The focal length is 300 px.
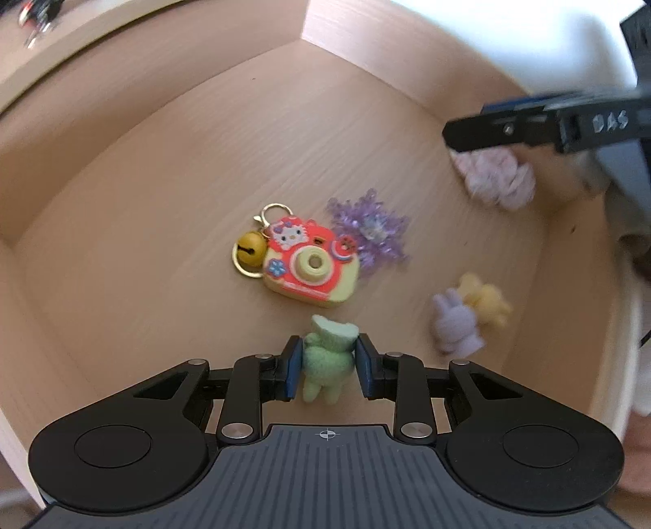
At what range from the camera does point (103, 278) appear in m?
0.161

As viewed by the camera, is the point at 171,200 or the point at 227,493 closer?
the point at 227,493

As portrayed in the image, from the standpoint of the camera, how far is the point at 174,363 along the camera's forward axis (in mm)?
158

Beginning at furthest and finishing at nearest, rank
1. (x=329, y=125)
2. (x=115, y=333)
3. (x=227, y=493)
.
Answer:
(x=329, y=125), (x=115, y=333), (x=227, y=493)

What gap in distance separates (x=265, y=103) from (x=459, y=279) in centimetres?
22.3

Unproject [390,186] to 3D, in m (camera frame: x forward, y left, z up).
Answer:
(0.239, -0.052, 0.072)

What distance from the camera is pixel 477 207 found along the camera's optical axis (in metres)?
0.258

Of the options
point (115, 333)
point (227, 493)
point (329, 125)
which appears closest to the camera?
point (227, 493)

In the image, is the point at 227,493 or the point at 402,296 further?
the point at 402,296

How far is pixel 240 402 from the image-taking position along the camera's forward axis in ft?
0.241

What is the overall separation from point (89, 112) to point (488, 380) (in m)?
0.282

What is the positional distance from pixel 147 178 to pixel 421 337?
22.9 cm

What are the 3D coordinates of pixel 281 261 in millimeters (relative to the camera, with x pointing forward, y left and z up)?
(173, 26, 7)

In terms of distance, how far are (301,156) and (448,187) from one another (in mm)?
136

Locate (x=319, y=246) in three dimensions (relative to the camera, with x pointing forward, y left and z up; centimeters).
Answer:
(18.2, 0.5, 1.6)

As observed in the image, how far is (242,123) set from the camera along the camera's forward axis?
0.225 metres

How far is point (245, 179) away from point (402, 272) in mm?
131

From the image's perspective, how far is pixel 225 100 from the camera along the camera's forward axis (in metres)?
0.229

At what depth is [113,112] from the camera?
17.2 cm

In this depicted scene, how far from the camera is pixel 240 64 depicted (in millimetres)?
249

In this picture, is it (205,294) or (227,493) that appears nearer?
(227,493)

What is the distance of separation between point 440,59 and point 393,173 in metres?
0.144

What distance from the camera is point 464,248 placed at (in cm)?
23.6
